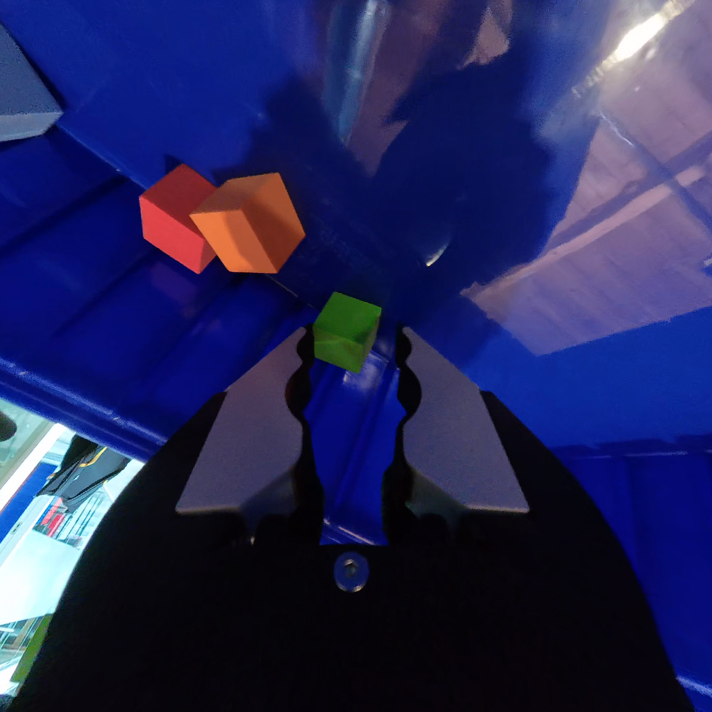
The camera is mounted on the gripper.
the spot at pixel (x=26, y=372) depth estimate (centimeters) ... 10.3
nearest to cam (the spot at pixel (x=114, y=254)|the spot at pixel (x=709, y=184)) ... spot at pixel (x=709, y=184)
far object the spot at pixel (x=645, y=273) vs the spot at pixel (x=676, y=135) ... spot at pixel (x=645, y=273)
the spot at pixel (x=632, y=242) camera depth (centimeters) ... 9.1
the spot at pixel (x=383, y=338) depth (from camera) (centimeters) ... 17.0
